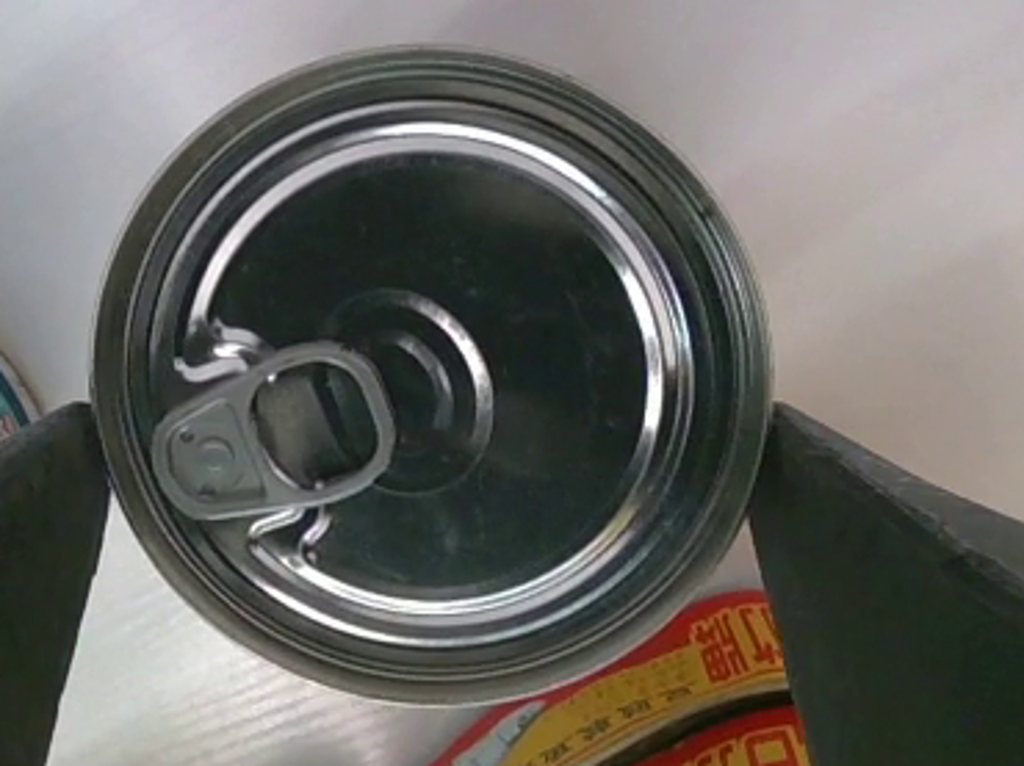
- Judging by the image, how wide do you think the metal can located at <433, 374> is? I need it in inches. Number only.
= 3.4
